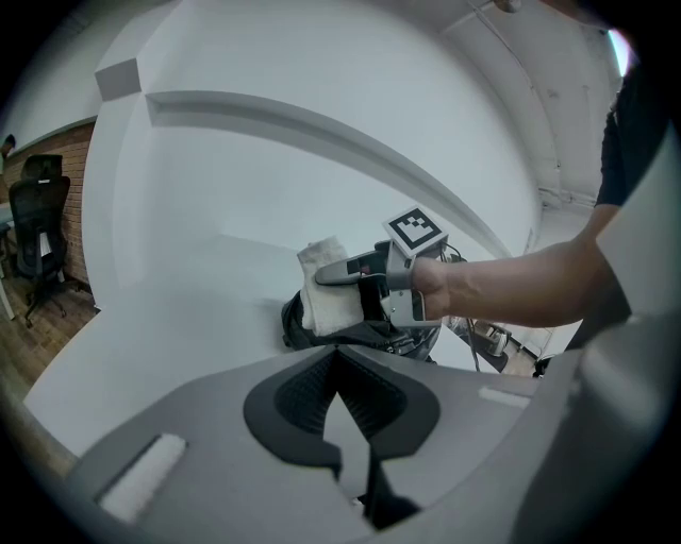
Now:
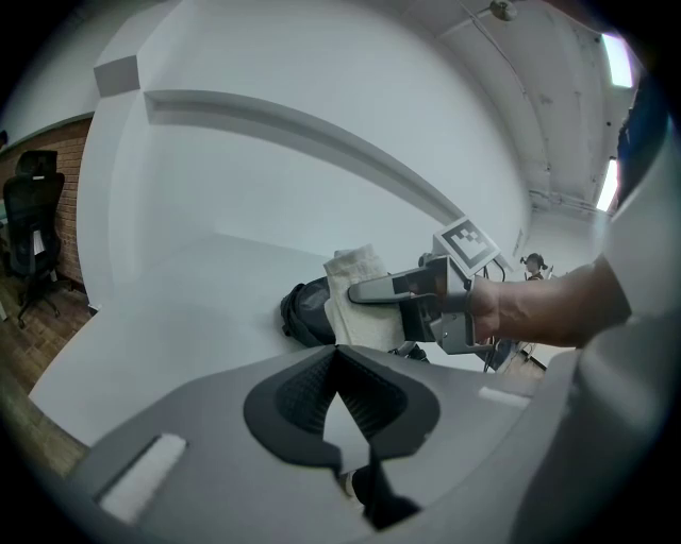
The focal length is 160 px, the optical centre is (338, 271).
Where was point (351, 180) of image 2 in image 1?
[355, 177]
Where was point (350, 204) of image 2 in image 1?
[355, 202]
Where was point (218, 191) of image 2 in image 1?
[219, 192]
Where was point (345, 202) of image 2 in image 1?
[349, 200]
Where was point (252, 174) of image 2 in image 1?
[253, 174]
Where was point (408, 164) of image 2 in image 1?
[413, 159]
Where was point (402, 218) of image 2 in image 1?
hidden
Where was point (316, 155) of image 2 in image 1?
[318, 153]
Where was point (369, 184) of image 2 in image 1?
[374, 181]
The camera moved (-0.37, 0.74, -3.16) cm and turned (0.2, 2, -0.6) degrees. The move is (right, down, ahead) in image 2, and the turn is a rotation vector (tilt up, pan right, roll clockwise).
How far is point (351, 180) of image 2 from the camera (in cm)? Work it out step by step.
Match in image 1: (355, 177)
Lens distortion: too large to triangulate
Estimated depth ≈ 92.8 cm
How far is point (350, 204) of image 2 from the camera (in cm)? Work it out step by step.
Match in image 1: (355, 202)
Lens distortion: small
With the camera's turn undone = (355, 202) rotated by (-0.2, -2, 0.6) degrees = (350, 203)
Parallax in y = 203 − 204 = -1 px, too small to triangulate
Estimated depth ≈ 98.8 cm
